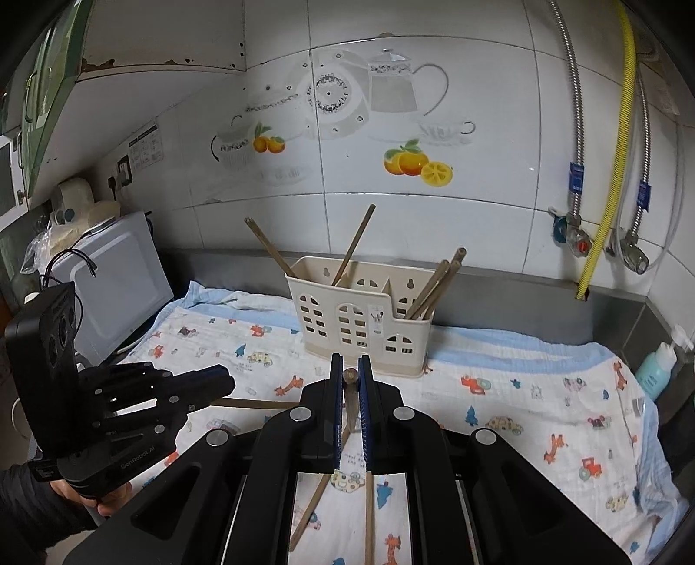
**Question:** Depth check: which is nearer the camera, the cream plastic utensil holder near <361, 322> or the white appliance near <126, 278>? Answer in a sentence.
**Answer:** Of the cream plastic utensil holder near <361, 322> and the white appliance near <126, 278>, the lower depth value goes to the cream plastic utensil holder.

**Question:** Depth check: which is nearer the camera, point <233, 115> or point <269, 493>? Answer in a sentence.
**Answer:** Of point <233, 115> and point <269, 493>, the lower depth value goes to point <269, 493>.

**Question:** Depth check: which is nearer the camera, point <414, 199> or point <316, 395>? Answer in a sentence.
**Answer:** Of point <414, 199> and point <316, 395>, the lower depth value goes to point <316, 395>.

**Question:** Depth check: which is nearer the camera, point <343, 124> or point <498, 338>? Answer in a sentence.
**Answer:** Of point <343, 124> and point <498, 338>, the lower depth value goes to point <343, 124>.

